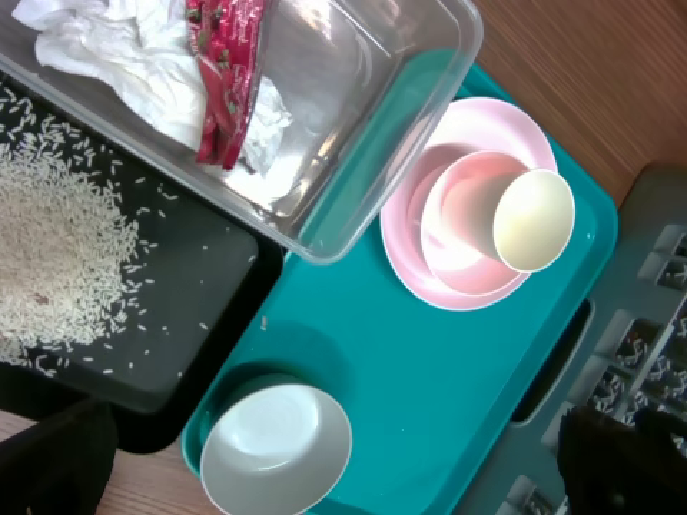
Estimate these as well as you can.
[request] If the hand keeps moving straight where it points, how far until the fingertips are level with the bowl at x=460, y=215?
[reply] ~10.9 inches
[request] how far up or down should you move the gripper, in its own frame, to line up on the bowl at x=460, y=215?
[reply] down 2.3 inches
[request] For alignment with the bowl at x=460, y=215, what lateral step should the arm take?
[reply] right 3.8 inches
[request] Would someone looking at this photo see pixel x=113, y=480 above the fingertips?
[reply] no
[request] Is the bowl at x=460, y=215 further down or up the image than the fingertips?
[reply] up
